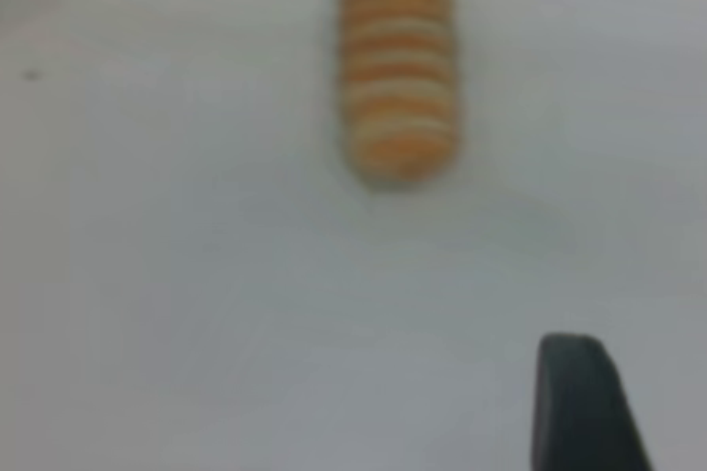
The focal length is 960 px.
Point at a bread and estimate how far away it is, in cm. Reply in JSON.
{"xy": [399, 49], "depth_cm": 48.3}
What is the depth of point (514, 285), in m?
0.47
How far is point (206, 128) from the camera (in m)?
0.51
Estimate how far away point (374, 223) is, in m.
0.49
